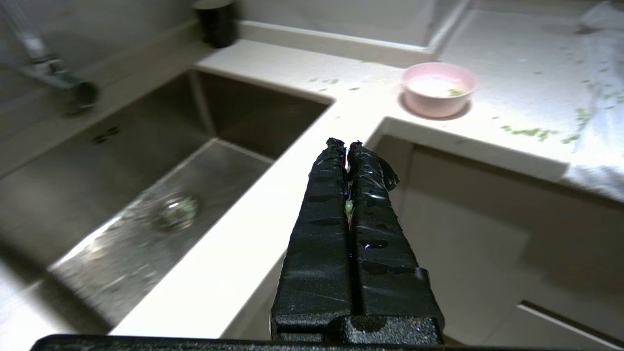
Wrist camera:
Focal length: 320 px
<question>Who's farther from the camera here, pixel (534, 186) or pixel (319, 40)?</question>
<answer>That would be pixel (319, 40).</answer>
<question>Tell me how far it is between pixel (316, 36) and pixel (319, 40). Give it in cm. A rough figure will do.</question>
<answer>My estimate is 1 centimeter.</answer>
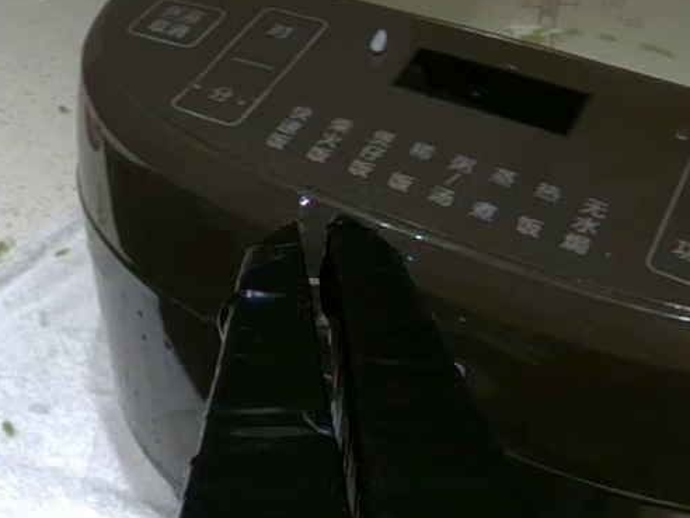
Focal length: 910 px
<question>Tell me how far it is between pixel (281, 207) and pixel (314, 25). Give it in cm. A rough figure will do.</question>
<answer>My estimate is 6 centimeters.</answer>
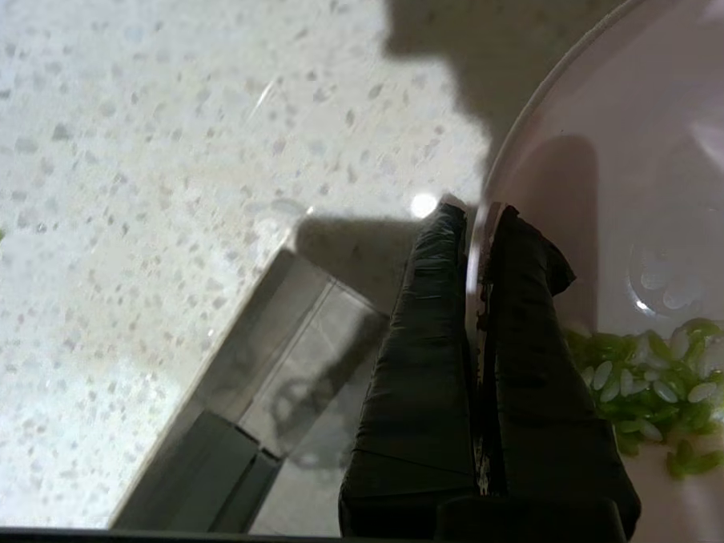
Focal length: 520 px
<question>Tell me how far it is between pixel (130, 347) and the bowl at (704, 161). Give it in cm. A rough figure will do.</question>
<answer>My estimate is 18 centimeters.</answer>
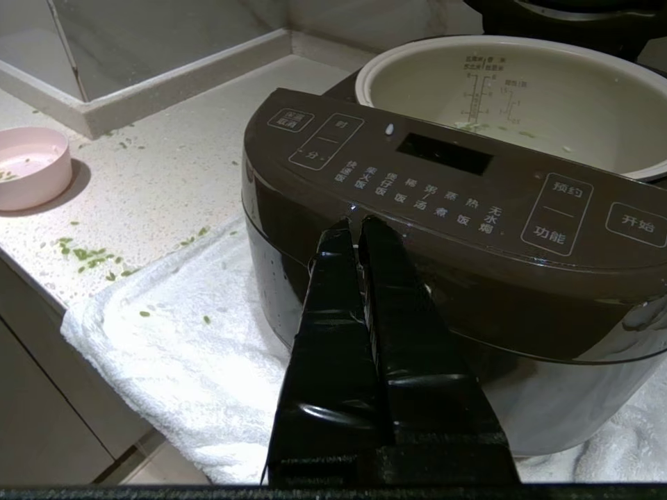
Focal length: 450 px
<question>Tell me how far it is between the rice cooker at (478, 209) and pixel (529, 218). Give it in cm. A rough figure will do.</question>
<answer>My estimate is 2 centimeters.</answer>
